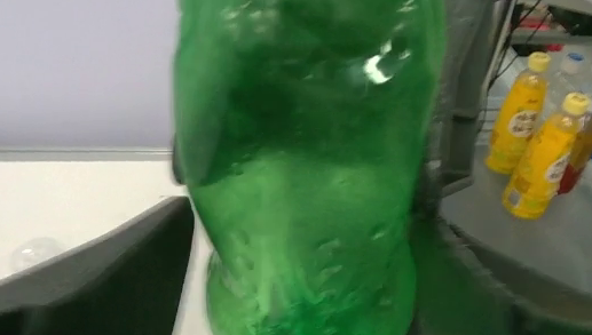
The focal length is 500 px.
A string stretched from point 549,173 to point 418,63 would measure seventy-three centimetres.
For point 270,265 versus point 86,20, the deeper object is point 86,20.
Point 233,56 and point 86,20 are seventy-seven centimetres apart.
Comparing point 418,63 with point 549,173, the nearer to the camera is point 418,63.
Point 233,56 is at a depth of eight centimetres.
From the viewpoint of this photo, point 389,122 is nine centimetres away.
